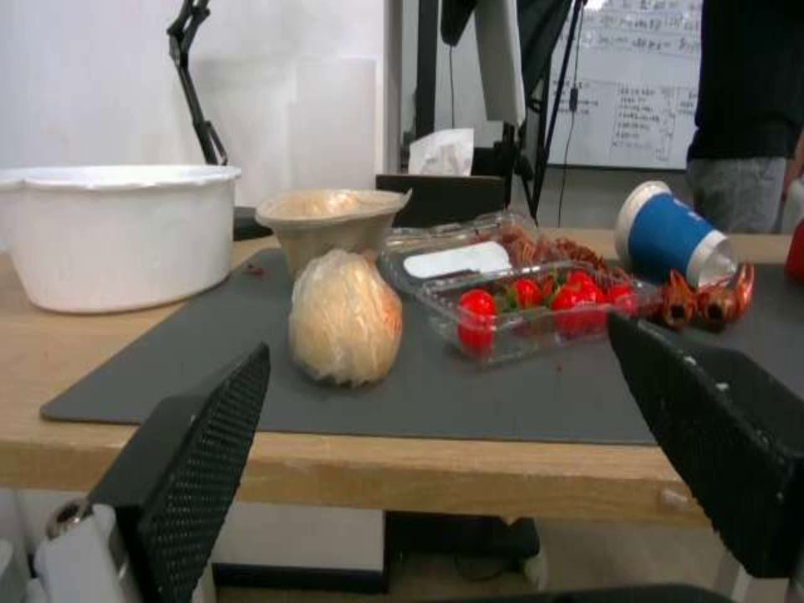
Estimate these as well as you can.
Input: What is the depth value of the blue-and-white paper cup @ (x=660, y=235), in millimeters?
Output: Approx. 490 mm.
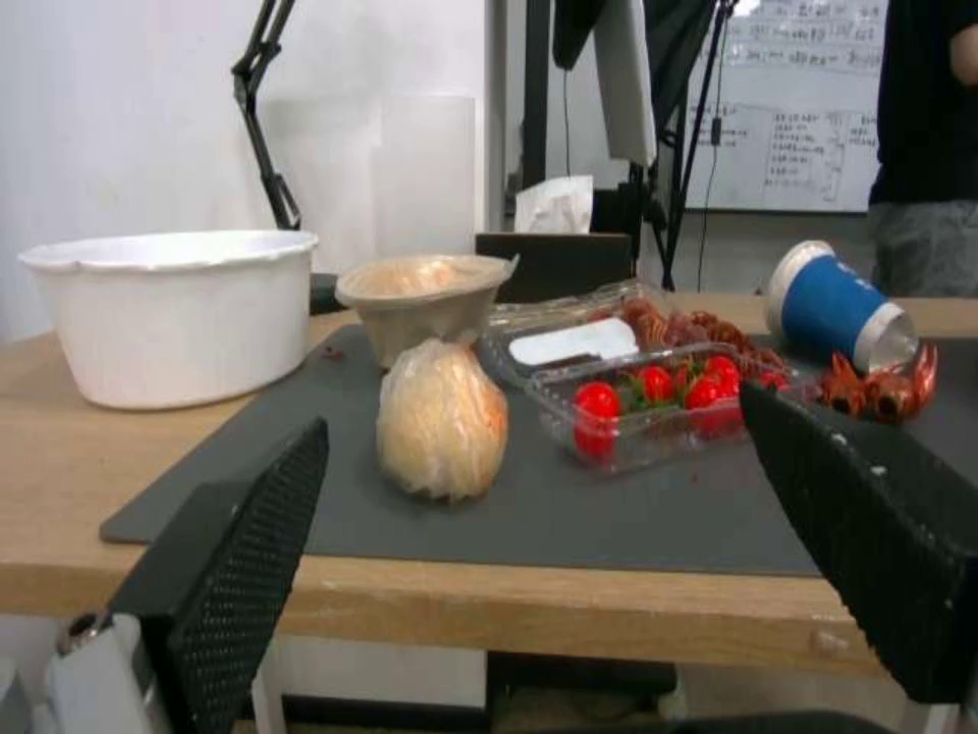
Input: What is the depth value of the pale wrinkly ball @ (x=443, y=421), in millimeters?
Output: Approx. 266 mm.
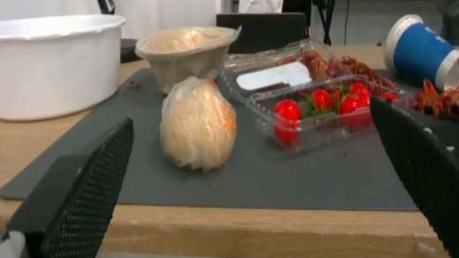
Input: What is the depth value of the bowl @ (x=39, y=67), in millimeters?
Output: Approx. 362 mm.
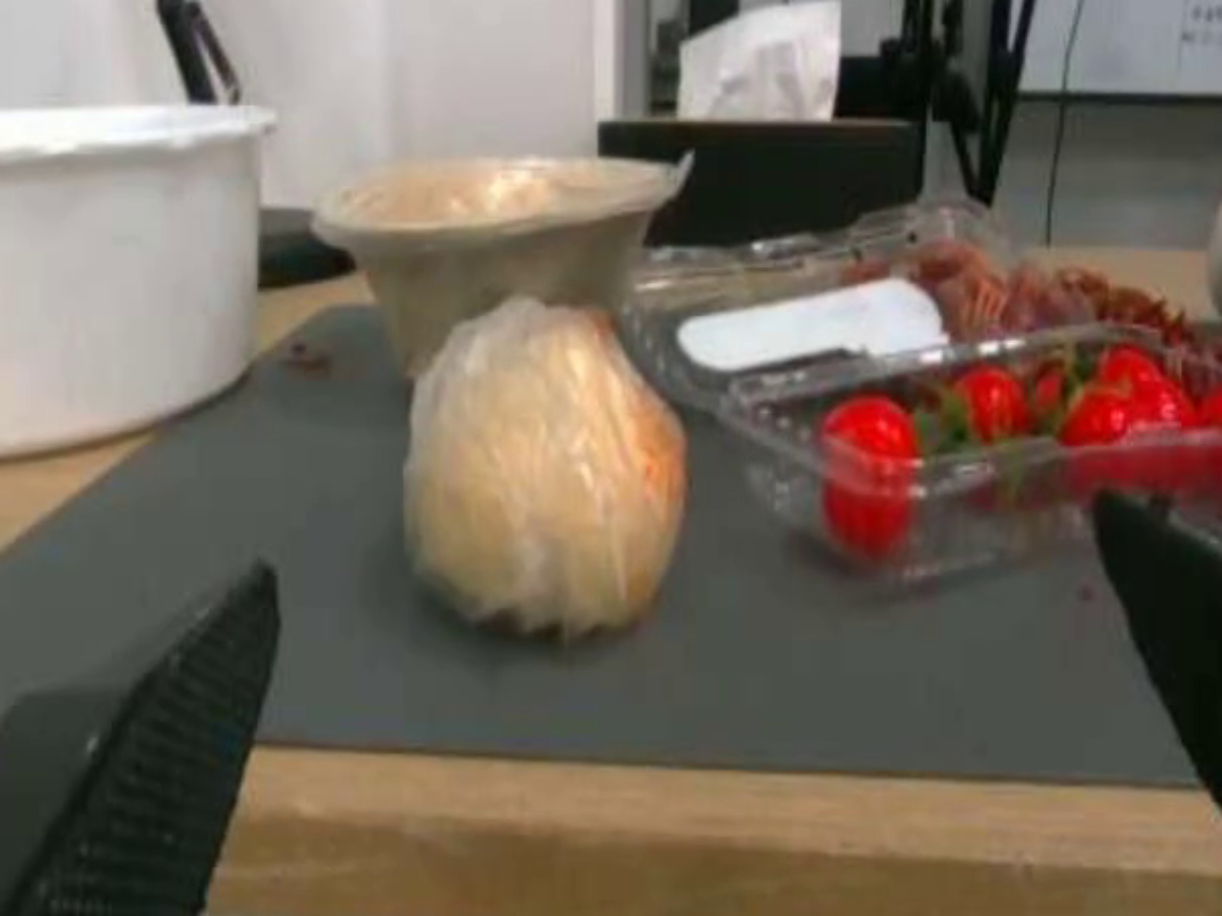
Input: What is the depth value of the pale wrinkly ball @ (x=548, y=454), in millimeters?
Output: Approx. 244 mm.
